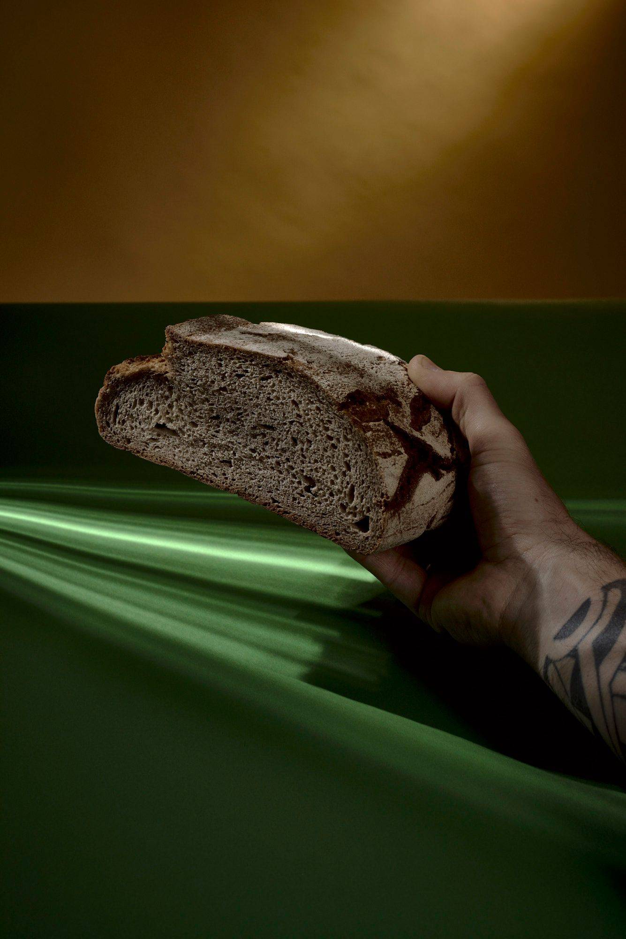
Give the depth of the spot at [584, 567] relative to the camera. ~36.8 cm
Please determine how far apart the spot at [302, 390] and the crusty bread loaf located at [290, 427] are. ~2.3 cm
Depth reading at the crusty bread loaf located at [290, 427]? ~41.3 cm
